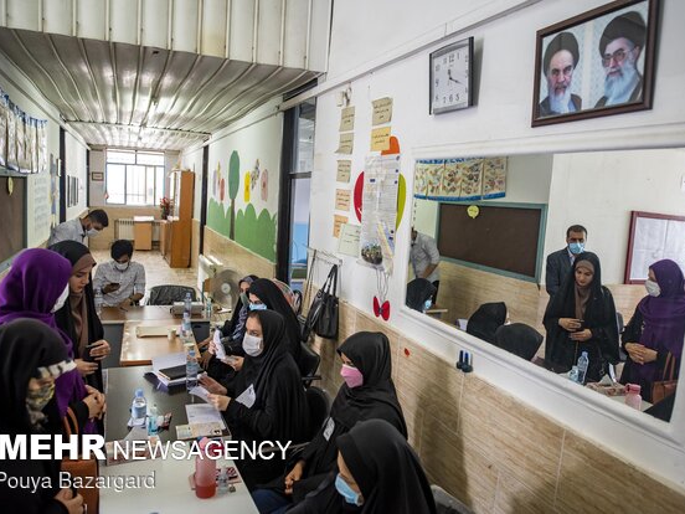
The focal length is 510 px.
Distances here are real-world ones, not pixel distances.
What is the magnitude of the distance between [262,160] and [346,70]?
8.95 feet

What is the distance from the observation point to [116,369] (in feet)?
10.8

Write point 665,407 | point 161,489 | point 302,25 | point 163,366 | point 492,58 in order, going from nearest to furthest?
point 665,407
point 161,489
point 492,58
point 163,366
point 302,25

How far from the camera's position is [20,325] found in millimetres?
1620

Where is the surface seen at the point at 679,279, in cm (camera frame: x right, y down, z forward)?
(107, 7, 160)

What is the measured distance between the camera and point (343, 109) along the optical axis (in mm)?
4110

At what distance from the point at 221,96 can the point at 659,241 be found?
5.06 metres

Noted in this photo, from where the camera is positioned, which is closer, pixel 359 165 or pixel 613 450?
pixel 613 450

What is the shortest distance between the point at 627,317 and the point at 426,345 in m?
1.26

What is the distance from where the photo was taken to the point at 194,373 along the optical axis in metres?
3.03

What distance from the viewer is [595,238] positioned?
75.8 inches

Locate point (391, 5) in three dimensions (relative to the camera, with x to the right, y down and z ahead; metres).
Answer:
(0.32, -1.66, 3.36)

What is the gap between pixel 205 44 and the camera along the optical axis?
402cm

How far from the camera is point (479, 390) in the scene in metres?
2.41

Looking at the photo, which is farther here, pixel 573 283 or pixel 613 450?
pixel 573 283

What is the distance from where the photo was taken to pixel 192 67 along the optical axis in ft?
14.7

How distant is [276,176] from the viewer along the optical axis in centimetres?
598

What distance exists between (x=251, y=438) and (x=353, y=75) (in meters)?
2.66

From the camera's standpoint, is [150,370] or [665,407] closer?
[665,407]

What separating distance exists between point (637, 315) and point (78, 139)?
13131 millimetres

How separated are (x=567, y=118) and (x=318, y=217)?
297 cm

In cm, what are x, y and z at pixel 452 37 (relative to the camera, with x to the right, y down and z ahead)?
(59, -117, 271)

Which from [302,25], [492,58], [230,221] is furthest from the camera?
[230,221]
